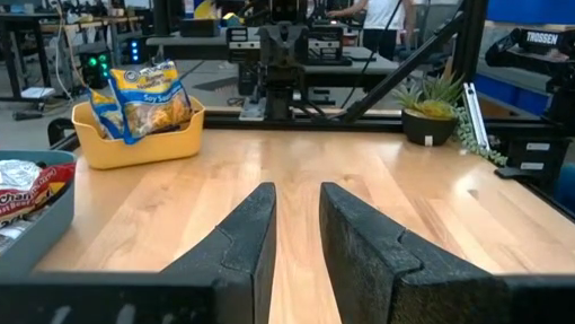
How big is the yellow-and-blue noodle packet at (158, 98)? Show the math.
Real span: about 10.4 cm
Edges: (120, 107), (185, 92)
Span in the image = sqrt((185 - 120)^2 + (107 - 92)^2) = 67 px
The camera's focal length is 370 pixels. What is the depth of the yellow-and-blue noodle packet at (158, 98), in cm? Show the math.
Distance from the camera = focal length * real span / span in the image = 370 * 10.4 / 67 = 57.4 cm
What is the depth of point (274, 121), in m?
0.76
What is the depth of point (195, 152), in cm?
61.8
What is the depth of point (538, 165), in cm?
75.0
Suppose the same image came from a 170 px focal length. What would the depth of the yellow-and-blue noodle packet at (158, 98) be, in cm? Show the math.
Distance from the camera = focal length * real span / span in the image = 170 * 10.4 / 67 = 26.4 cm
